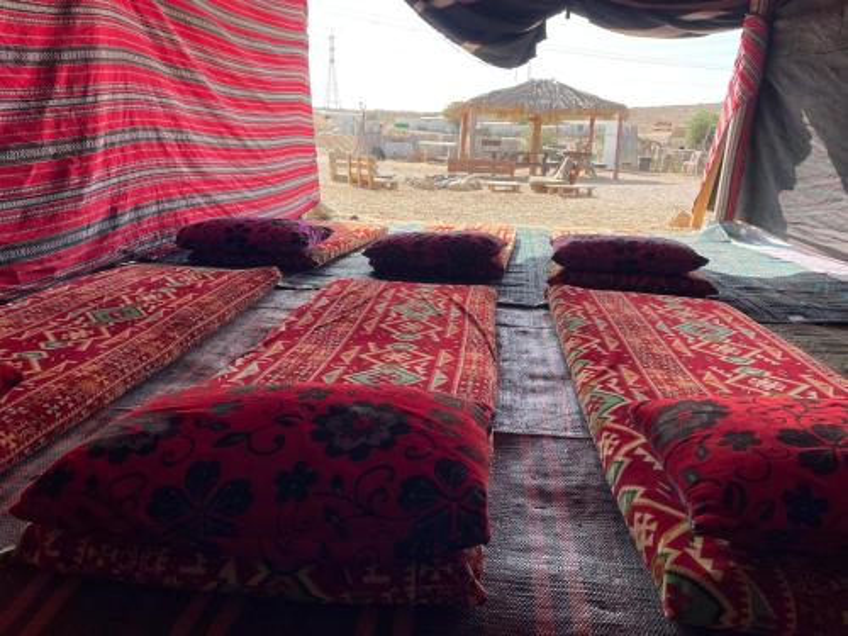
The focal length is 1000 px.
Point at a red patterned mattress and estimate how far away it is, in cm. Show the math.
Location: (384, 341)
Edge pixels: (217, 379), (492, 334)
Apparent size = √((492 − 217)² + (379 − 334)²) = 279 px
Real size ≈ 61.0 cm
Depth = focal length × real size / apparent size = 1000 × 61.0 / 279 = 218.6 cm
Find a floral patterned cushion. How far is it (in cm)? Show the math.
Location: (280, 475)
Edge pixels: (22, 496), (487, 468)
Apparent size = √((487 − 22)² + (496 − 468)²) = 466 px
Real size ≈ 73.6 cm
Depth = focal length × real size / apparent size = 1000 × 73.6 / 466 = 157.9 cm
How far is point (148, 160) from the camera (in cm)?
320.0
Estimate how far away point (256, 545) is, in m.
1.554
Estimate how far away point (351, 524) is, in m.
1.553
